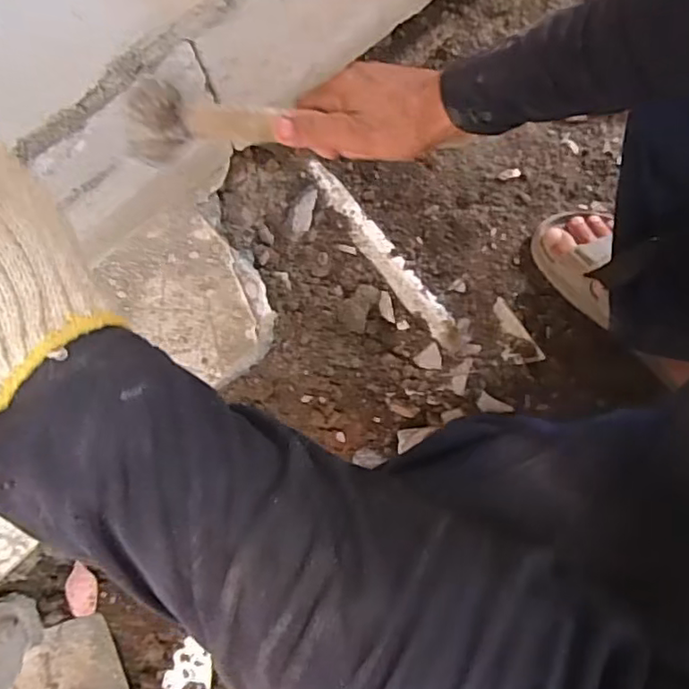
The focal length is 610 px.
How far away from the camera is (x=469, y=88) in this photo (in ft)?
1.38

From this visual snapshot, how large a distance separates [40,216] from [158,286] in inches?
17.83

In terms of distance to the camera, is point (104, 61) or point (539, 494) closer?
point (539, 494)

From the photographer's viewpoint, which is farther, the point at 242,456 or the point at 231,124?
the point at 231,124

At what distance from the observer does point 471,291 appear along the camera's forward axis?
714 millimetres

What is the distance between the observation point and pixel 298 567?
0.17m

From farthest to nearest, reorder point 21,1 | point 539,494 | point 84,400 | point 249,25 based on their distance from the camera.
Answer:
point 249,25, point 21,1, point 539,494, point 84,400

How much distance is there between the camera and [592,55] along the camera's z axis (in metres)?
0.39

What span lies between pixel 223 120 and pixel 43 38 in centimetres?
12.2

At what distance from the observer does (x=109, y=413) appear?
17.3cm

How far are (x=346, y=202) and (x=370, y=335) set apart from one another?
16.3 cm

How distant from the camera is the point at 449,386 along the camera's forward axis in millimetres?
713

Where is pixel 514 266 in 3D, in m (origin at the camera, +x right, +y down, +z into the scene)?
(0.201, -0.093, 0.718)

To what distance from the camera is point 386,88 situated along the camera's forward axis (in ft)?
1.48

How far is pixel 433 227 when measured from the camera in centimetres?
72.5

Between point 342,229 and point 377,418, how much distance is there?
0.23 meters

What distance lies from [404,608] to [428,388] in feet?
1.78

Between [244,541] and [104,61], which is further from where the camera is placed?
[104,61]

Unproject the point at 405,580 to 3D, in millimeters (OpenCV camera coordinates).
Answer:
(18, 71, 182)

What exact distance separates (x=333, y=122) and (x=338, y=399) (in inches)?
14.27

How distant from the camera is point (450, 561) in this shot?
194mm

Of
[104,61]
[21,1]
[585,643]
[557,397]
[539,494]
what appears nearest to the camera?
[585,643]

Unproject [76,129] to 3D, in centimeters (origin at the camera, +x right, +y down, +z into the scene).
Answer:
(-20.3, -16.3, 46.0)
